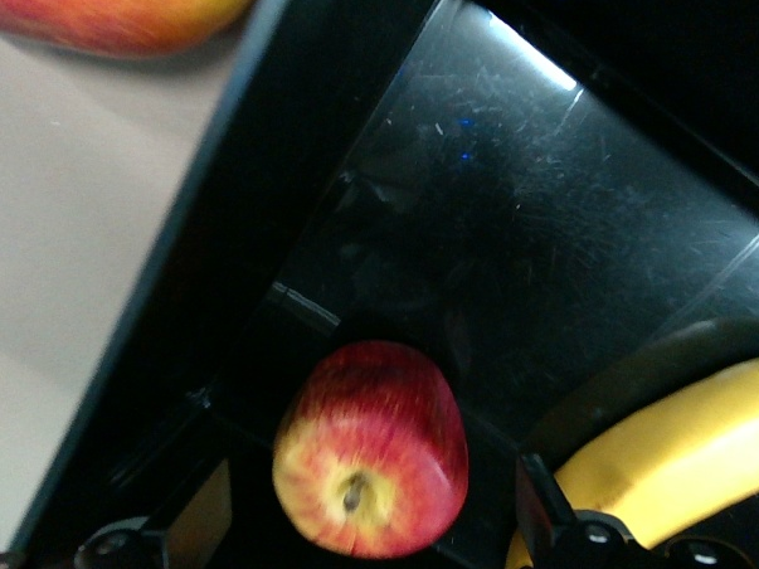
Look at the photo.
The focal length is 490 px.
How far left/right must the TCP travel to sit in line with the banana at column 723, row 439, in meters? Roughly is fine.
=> About 0.12 m right, I think.
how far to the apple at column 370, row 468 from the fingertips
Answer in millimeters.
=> 8 mm away.
